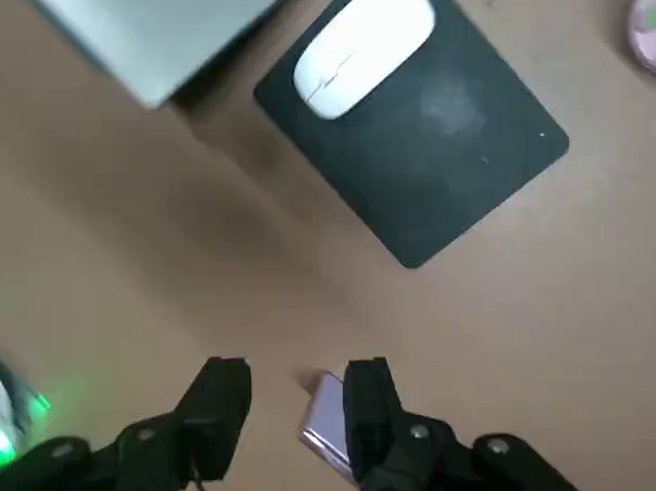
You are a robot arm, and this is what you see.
Prompt: So which is further, the surface at (589, 351) or the surface at (369, 54)?
Response: The surface at (589, 351), I'd say.

Prompt: So which is further, the surface at (416, 176) or the surface at (111, 259)?
Response: The surface at (111, 259), I'd say.

Prompt: So which is further, the surface at (423, 100) or the surface at (337, 386)?
Response: The surface at (337, 386), I'd say.

